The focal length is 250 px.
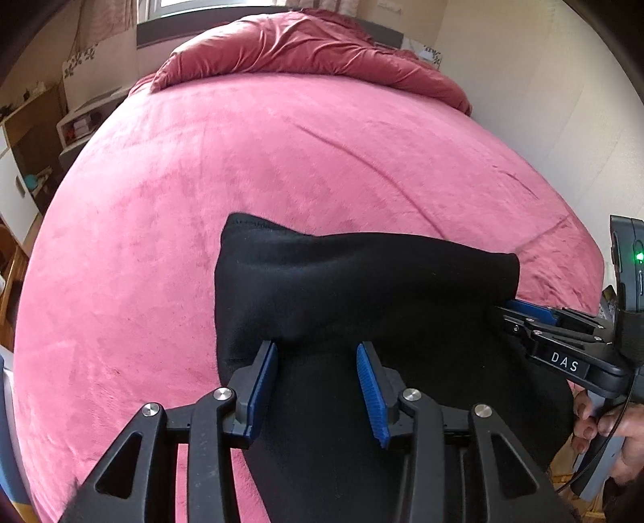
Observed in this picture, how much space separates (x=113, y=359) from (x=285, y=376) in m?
0.144

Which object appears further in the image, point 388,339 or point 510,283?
point 510,283

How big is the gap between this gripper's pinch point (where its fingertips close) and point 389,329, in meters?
0.042

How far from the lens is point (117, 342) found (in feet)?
0.469

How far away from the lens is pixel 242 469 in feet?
0.400

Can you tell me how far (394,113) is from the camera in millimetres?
527

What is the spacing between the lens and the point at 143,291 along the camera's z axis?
168 mm

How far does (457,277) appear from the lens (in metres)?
0.143

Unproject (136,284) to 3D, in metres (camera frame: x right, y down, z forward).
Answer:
(-0.153, 0.003, 0.169)

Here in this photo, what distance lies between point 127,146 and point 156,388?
16.58 inches

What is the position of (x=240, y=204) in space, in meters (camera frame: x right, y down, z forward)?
(-0.077, -0.077, 0.233)

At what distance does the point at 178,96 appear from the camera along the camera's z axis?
455 millimetres

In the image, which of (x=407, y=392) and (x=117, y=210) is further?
(x=117, y=210)

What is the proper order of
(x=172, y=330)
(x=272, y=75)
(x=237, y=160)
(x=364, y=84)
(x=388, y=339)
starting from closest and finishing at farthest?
1. (x=388, y=339)
2. (x=172, y=330)
3. (x=237, y=160)
4. (x=272, y=75)
5. (x=364, y=84)

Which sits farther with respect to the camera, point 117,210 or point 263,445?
point 117,210

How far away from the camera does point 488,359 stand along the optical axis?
0.163m

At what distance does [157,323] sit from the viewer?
15.7 cm

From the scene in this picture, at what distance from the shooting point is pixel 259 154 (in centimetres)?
29.2

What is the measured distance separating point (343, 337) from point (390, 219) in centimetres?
17.5

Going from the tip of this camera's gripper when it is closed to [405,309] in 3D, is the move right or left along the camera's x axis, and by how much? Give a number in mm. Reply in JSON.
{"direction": "right", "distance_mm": 51}

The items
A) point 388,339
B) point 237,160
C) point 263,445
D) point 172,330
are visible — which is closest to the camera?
point 263,445

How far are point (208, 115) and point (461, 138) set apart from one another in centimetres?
66.5

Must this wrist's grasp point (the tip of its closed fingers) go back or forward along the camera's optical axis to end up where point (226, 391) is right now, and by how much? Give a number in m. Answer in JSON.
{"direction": "back", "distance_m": 0.055}

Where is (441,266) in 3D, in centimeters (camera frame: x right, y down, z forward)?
(7.7, -0.9, 13.9)

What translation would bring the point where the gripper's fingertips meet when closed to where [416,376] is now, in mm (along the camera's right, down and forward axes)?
(66, 28, 14)

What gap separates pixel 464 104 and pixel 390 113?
40.52 inches

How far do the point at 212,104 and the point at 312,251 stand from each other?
522 millimetres
